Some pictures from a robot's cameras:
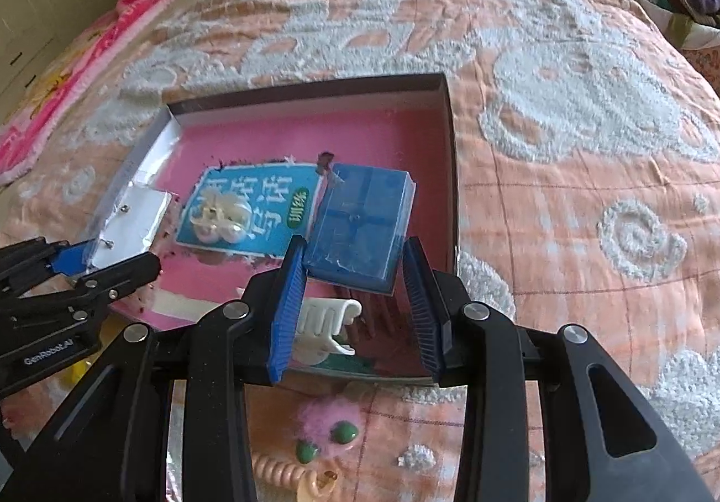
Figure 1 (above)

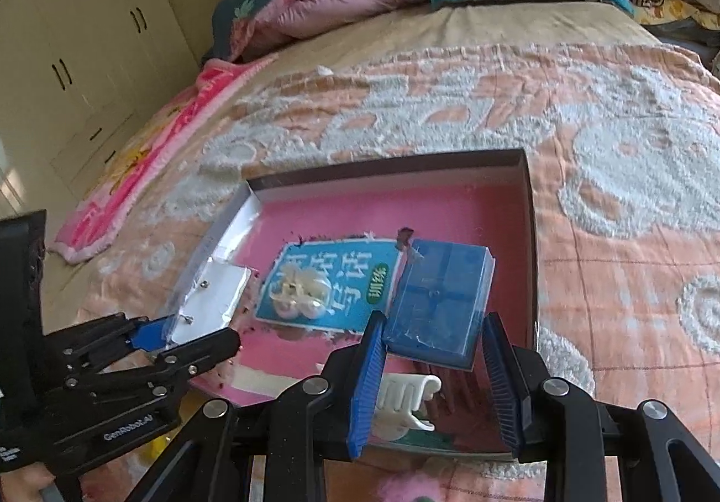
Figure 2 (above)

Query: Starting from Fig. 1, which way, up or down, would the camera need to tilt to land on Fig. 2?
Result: up
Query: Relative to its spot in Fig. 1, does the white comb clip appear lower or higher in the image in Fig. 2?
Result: lower
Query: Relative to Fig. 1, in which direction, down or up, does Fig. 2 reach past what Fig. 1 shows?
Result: up
